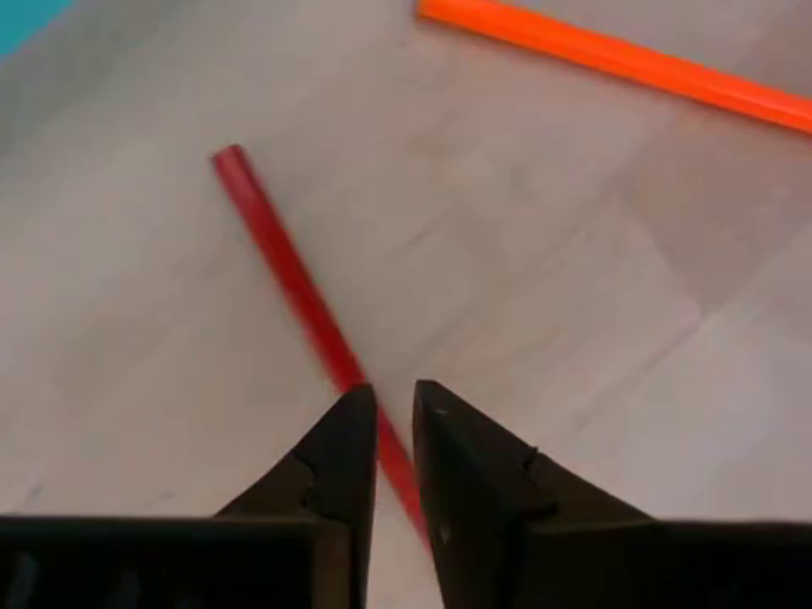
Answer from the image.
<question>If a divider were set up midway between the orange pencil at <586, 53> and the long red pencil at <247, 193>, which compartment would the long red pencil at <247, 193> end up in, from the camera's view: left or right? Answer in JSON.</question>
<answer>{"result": "left"}</answer>
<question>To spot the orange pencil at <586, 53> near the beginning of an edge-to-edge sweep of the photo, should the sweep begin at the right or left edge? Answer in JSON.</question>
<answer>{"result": "right"}</answer>
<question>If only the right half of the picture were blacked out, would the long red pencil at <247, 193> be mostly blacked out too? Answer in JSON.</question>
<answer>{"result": "no"}</answer>
